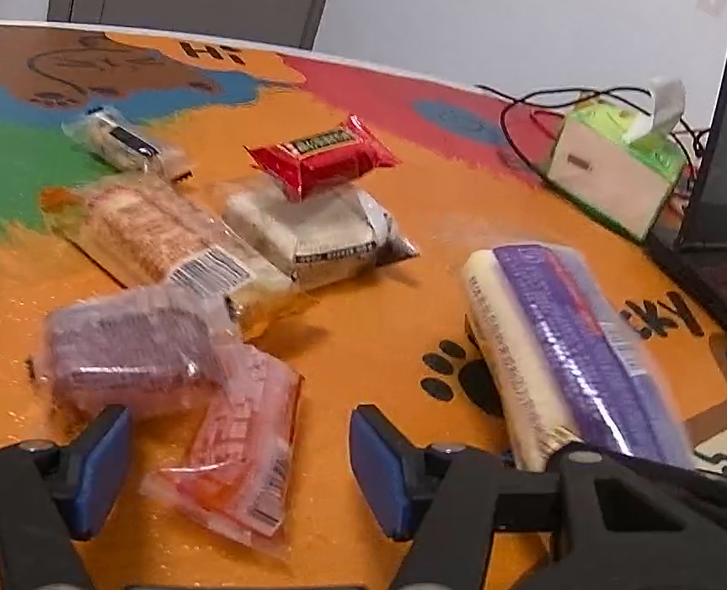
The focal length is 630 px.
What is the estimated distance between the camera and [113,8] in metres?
1.643

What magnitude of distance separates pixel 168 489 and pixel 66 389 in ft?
0.126

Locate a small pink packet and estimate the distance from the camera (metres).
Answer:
(242, 449), 0.150 metres

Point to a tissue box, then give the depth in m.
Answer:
[617,167], 0.430 m

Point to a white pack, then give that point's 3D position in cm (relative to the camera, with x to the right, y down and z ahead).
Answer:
(318, 231), at (-1.8, -2.5, 24.7)

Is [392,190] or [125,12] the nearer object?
[392,190]

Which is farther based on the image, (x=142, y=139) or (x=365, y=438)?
(x=142, y=139)

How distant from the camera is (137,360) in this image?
155mm

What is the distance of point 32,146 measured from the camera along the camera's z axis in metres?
0.273

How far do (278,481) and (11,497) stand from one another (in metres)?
0.084

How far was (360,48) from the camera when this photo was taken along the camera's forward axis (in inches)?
68.91

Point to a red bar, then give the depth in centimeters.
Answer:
[322,155], 24.3 centimeters

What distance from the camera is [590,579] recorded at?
0.066 m

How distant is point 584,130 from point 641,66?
689 mm

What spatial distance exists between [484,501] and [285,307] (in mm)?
135

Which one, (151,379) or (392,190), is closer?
(151,379)

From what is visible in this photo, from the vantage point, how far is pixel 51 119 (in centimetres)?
30.1

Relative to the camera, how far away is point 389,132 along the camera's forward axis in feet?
1.466

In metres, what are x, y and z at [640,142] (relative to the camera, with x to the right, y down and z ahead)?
(0.207, -0.107, 0.420)

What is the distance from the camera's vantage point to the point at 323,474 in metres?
0.181

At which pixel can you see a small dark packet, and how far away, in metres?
[120,140], 0.267 metres

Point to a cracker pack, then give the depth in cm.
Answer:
(157, 235), 20.7 cm

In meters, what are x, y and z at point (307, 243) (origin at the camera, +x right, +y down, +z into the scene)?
(-0.022, -0.020, 0.242)
